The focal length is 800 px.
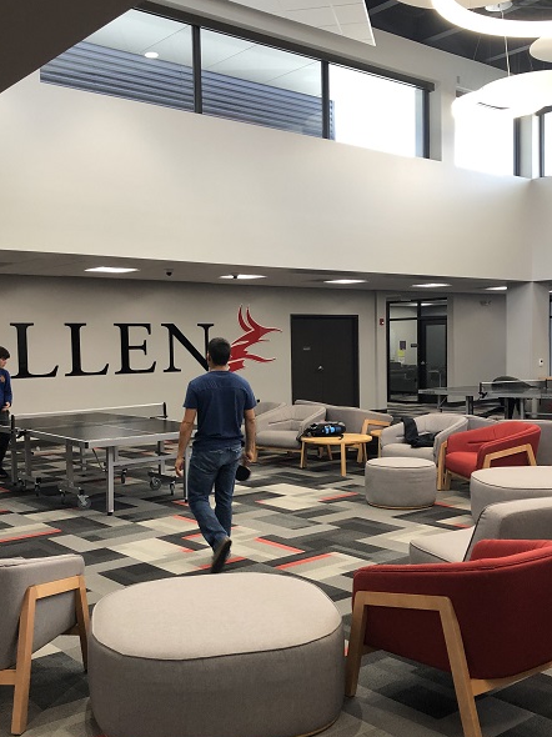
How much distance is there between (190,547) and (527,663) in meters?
3.53

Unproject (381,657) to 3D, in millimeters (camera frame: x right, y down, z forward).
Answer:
(534, 1463, 4010)

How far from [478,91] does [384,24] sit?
6204mm

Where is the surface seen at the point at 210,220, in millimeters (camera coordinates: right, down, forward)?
(-855, -1926, 10484)

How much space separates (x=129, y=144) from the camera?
9.73 meters

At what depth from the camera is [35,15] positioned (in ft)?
10.3

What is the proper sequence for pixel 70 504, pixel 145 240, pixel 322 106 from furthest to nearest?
pixel 322 106 → pixel 145 240 → pixel 70 504

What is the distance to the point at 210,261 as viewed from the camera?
10.5 metres

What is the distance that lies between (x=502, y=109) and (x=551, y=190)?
6.20 m

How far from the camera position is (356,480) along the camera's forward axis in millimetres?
9318

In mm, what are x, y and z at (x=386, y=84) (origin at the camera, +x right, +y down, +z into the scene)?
(1816, -4666, 13319)

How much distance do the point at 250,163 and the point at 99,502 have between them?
17.0ft

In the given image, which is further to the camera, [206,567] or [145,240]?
[145,240]

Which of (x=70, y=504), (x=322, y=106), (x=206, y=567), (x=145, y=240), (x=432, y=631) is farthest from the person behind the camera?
(x=322, y=106)

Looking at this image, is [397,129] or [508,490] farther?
[397,129]

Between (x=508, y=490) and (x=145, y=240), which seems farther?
(x=145, y=240)

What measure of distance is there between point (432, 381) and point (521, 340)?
510cm

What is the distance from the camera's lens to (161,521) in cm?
726

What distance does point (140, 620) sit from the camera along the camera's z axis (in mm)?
3262

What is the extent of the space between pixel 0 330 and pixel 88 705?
31.6ft

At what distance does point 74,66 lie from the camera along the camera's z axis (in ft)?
31.3

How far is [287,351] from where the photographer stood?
16.0 metres

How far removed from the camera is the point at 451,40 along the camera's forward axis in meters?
14.6
